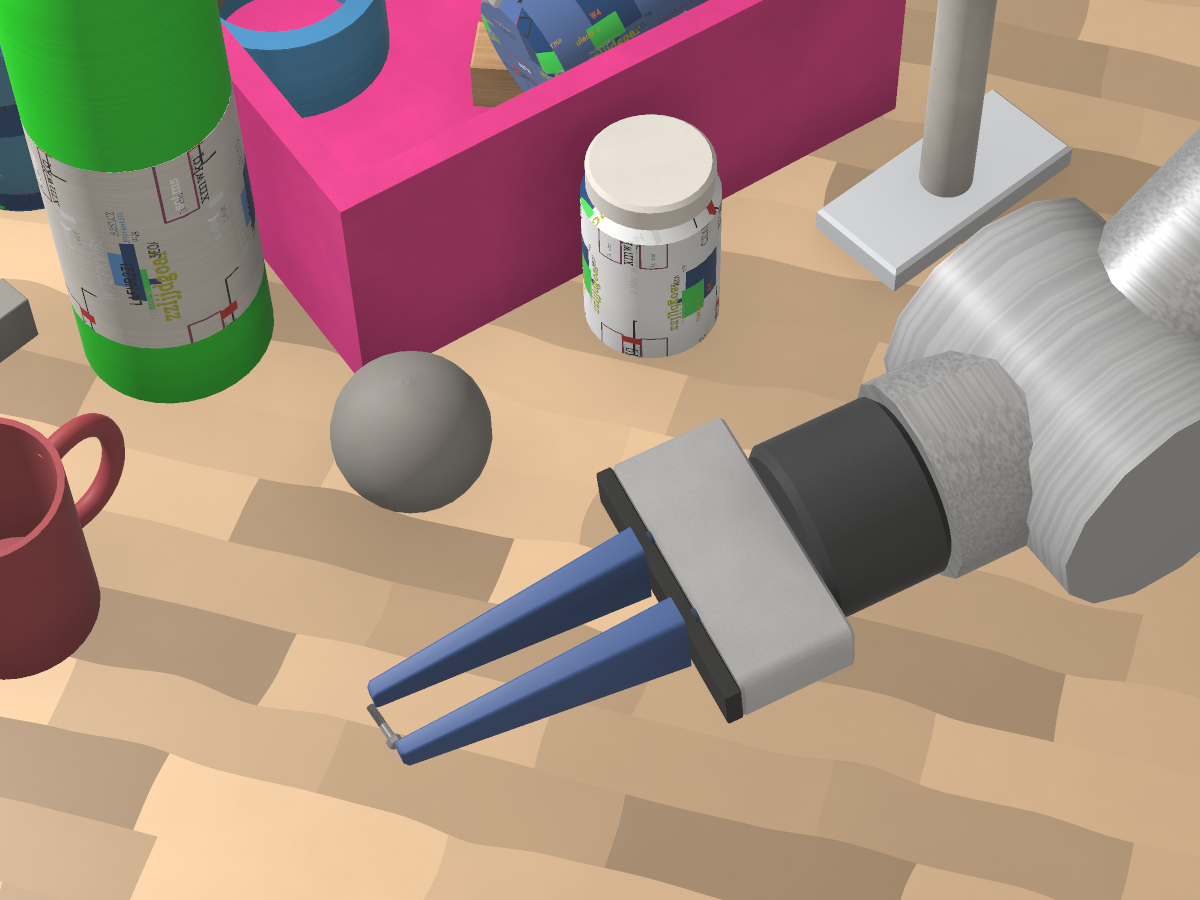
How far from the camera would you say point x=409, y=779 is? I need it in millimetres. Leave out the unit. 1128
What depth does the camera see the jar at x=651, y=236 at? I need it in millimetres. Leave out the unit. 1182
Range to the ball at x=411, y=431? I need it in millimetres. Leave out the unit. 1153
